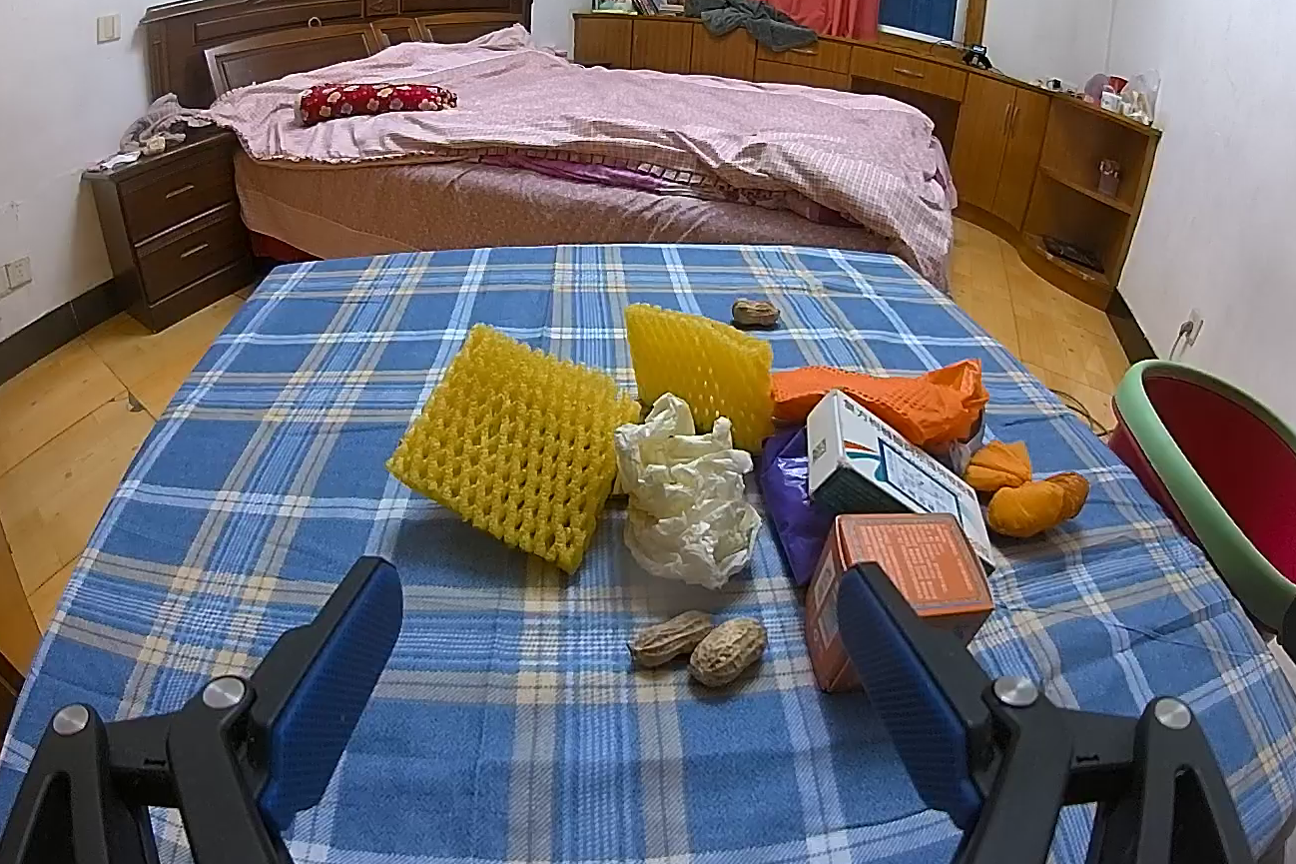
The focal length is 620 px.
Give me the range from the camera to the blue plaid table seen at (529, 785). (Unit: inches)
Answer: 6.0 in or so.
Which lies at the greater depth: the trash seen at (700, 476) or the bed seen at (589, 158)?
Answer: The bed is the farther one.
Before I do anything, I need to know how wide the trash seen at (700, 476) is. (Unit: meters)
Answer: Roughly 0.043 m.
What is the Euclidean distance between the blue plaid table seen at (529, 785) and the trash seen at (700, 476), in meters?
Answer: It's about 0.121 m.
